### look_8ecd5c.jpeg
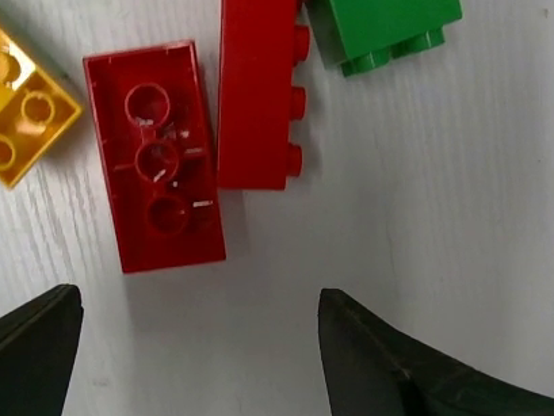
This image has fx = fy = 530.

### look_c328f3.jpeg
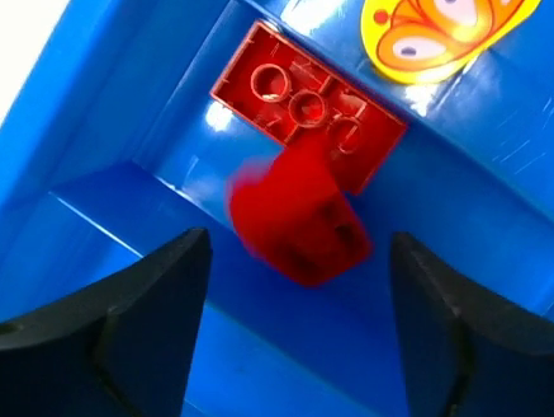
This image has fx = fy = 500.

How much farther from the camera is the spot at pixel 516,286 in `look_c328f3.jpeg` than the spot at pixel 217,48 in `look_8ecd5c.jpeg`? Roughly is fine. 0.03 meters
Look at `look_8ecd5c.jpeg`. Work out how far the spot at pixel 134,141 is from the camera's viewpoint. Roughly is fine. 0.15 meters
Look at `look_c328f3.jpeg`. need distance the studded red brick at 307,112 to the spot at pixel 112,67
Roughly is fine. 0.07 meters
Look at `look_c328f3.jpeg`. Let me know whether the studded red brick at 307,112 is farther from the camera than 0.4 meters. No
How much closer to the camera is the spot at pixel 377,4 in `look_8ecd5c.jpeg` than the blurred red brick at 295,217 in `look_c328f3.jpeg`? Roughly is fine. 0.04 meters
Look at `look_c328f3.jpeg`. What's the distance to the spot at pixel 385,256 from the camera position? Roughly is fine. 0.21 meters
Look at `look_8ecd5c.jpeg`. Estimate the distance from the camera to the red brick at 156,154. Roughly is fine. 0.15 meters
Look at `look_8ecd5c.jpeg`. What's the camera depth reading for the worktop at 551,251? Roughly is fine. 0.19 meters
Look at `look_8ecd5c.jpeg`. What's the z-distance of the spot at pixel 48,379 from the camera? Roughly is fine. 0.12 meters
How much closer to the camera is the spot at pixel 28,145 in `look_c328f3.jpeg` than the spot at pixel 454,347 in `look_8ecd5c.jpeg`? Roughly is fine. 0.06 meters
